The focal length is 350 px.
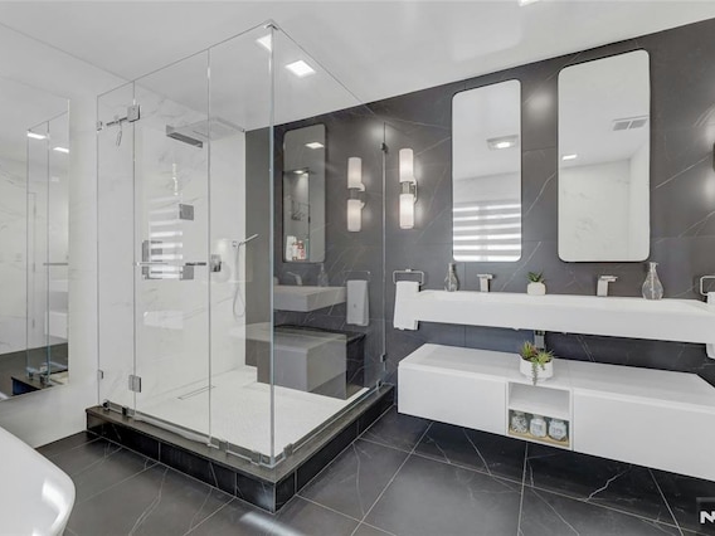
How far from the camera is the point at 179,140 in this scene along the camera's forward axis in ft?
8.18

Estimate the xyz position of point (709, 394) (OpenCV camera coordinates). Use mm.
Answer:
(1721, 618, 1607)

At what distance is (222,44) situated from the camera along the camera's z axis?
211 centimetres

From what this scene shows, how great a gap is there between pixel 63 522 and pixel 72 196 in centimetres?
214

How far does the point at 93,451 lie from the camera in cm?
222

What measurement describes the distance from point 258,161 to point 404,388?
5.49 ft

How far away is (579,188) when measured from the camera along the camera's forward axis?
2177 millimetres

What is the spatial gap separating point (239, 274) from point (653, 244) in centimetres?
260

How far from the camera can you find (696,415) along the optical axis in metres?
1.48

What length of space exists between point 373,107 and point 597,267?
2079mm

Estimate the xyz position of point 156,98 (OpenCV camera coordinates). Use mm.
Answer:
(-1426, -1208, 2542)

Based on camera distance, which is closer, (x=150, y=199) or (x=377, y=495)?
(x=377, y=495)

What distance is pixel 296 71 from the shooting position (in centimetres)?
209

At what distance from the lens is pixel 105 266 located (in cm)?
255

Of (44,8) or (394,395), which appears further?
(394,395)

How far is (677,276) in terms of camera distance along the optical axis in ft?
6.35

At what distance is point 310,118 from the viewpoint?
2.31 meters

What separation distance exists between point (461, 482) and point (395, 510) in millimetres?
416

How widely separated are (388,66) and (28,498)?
2.82 m

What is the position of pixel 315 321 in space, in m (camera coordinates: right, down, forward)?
(-0.28, 0.36, 2.33)

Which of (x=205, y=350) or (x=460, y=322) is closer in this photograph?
(x=460, y=322)
